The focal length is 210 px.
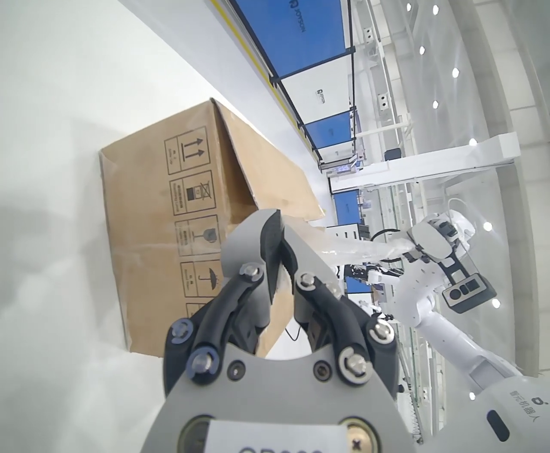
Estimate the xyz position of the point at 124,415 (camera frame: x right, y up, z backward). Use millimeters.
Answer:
(-175, -212, -210)

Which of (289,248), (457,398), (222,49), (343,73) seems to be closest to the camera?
(289,248)

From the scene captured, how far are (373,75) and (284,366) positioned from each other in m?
7.838

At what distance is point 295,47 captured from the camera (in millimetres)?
2315

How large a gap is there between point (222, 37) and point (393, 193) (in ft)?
22.699

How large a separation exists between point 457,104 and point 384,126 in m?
1.950

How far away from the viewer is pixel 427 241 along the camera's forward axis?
28.6cm

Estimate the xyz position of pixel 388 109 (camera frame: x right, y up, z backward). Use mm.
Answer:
(3333, 3649, -6223)

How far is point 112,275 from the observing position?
0.224 meters

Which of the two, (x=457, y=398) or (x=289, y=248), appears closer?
(x=289, y=248)

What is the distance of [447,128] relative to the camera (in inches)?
220.22

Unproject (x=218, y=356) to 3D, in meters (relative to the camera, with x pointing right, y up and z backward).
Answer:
(-0.019, -0.040, -0.061)

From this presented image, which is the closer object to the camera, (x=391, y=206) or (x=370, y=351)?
(x=370, y=351)

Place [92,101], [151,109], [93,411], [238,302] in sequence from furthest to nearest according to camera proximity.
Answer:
1. [151,109]
2. [92,101]
3. [93,411]
4. [238,302]

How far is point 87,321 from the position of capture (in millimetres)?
195

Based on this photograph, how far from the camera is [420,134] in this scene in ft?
20.014

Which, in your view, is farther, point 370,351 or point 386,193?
point 386,193

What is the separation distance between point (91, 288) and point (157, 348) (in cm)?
9.4

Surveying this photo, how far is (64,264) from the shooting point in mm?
185

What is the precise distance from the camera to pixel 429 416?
562.5 centimetres

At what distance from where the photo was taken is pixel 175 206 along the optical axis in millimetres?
186

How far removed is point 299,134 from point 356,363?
14.557 feet

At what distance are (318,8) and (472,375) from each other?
9.513 ft
